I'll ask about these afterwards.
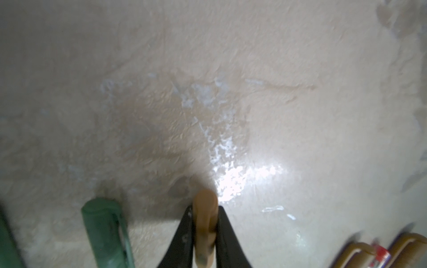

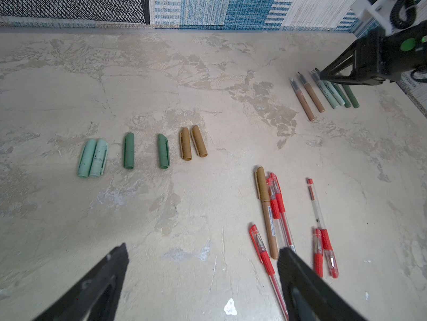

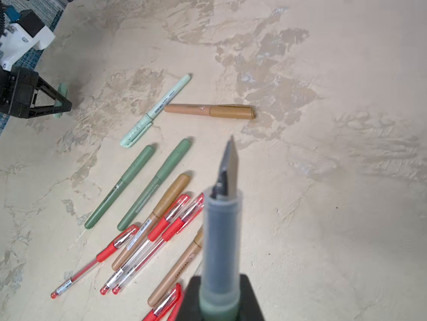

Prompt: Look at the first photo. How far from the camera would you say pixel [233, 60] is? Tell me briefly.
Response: Depth: 77 mm.

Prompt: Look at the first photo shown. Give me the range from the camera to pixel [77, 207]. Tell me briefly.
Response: Somewhere near 83 mm.

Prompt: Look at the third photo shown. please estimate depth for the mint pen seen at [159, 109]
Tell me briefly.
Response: Looks like 369 mm.

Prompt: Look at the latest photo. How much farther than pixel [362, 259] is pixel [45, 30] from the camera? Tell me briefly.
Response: Looks like 179 mm.

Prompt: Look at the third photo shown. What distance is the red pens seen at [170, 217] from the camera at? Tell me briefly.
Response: 301 mm or so.

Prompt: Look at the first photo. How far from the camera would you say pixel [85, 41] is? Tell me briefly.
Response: Looks like 64 mm.

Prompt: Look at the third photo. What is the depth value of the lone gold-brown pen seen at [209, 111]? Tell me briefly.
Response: I'd say 320 mm.

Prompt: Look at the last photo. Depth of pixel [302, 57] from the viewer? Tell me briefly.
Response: Roughly 298 mm from the viewpoint.

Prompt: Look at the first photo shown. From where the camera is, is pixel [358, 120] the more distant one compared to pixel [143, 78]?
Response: Yes.

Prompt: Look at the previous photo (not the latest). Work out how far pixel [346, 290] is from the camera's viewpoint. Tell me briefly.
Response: Approximately 301 mm.

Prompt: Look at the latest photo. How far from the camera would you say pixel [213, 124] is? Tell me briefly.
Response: About 325 mm from the camera.

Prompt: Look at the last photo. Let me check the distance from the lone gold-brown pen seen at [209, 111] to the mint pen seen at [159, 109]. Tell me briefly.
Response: About 90 mm.

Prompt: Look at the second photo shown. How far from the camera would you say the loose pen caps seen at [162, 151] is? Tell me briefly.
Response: The depth is 294 mm.

